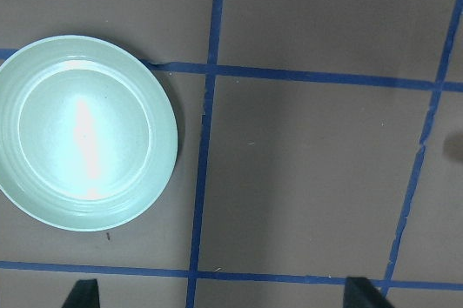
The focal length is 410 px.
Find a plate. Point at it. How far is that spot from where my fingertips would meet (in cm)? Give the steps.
Where the fingertips would meet: pixel (220, 286), depth ≈ 15.9 cm
Plate: pixel (77, 131), depth ≈ 42.2 cm
Ahead = object depth - fingertip depth = 42.2 - 15.9 = 26.3 cm
Right of the fingertips ≈ -13.0 cm
Down from the fingertips ≈ -9.6 cm
Distance = √(ahead² + right² + down²) = √(26.3² + (-13.0)² + (-9.6)²) = 30.9 cm
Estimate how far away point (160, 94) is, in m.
0.398
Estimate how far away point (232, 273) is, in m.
0.490
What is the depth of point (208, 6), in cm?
39.3
